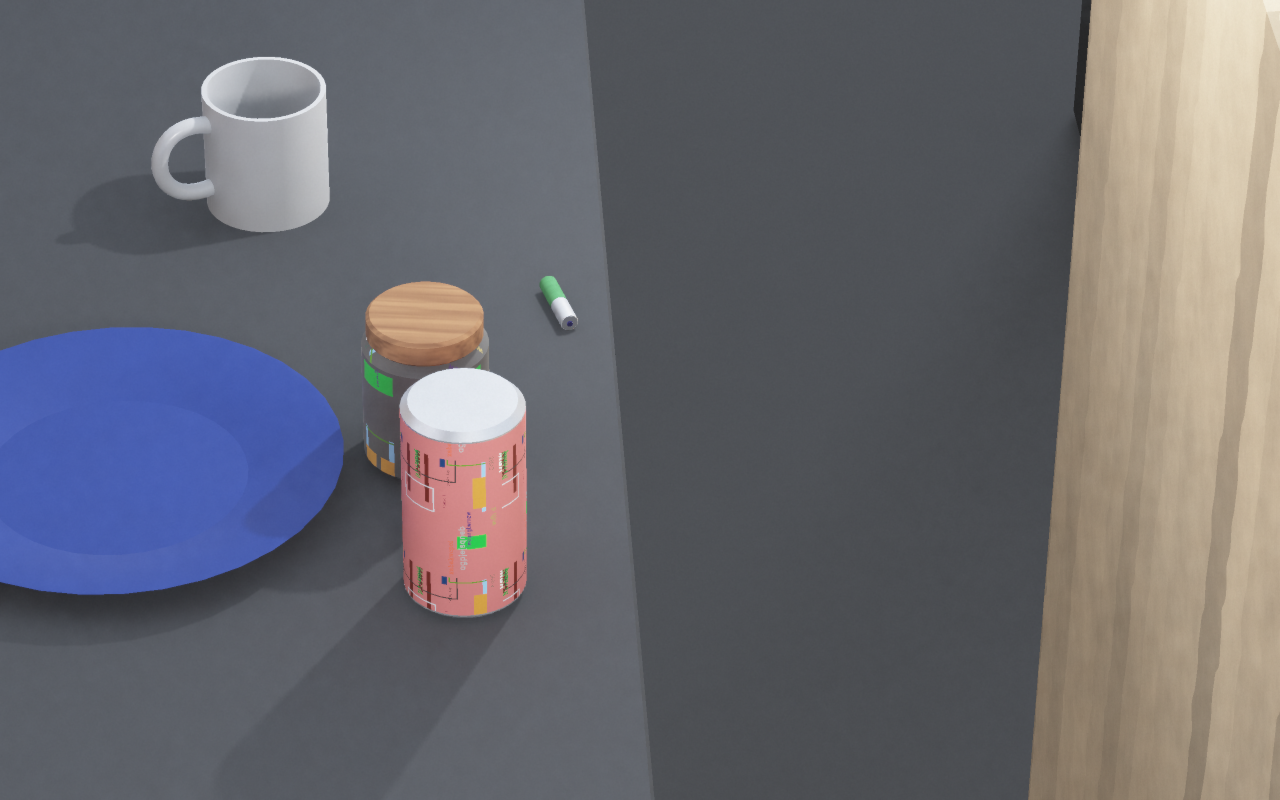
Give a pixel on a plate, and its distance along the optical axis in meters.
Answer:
(153, 459), 2.498 meters

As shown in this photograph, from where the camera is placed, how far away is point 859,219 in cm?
434.1

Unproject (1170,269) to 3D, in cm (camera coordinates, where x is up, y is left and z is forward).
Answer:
(8.1, -33.1, 280.0)

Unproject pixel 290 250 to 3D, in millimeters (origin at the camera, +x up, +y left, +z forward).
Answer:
(89, 209, 2680)

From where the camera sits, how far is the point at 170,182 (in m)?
2.68

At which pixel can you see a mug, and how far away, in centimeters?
(257, 145), 266.0 centimeters

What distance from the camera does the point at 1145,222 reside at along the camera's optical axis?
2.89 m

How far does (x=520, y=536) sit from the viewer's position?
2.38 meters

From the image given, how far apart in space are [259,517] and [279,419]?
0.09 m

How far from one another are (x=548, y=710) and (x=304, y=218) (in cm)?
48.6

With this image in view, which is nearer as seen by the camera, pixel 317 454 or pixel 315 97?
pixel 317 454

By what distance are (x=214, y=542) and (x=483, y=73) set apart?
52.6 centimetres

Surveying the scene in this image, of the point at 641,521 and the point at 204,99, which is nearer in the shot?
the point at 204,99

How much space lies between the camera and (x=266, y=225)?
2693 millimetres

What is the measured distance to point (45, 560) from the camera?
2.41 metres

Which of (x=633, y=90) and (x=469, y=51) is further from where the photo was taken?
(x=633, y=90)

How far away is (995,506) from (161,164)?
4.738 ft

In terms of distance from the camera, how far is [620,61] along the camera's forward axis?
15.023ft

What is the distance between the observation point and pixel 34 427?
252.2 cm
